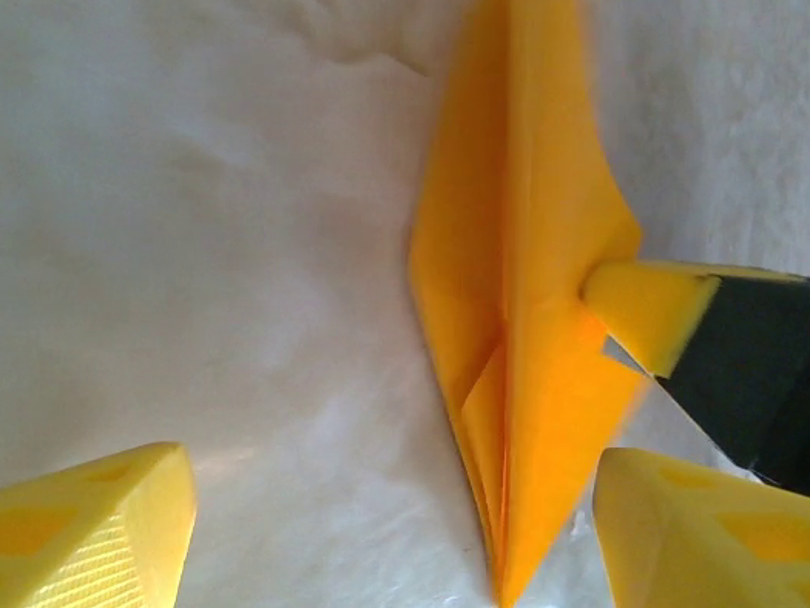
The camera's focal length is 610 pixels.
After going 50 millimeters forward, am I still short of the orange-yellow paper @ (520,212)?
Yes.
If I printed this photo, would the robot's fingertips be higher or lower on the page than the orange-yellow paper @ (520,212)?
Lower.
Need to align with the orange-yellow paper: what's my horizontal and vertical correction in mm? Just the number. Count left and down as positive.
(-37, -5)
